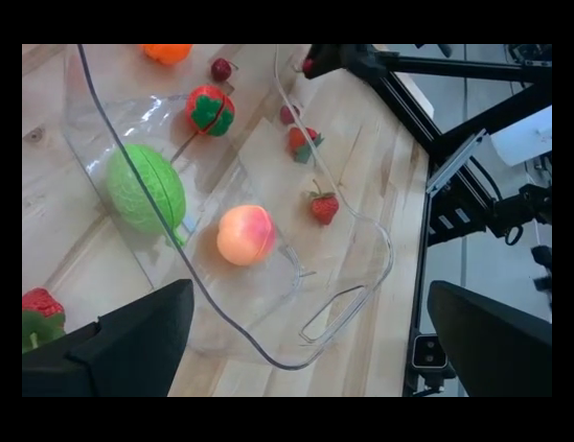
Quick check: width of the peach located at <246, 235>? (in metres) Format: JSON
{"value_m": 0.052}
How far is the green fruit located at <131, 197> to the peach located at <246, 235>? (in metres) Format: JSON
{"value_m": 0.094}
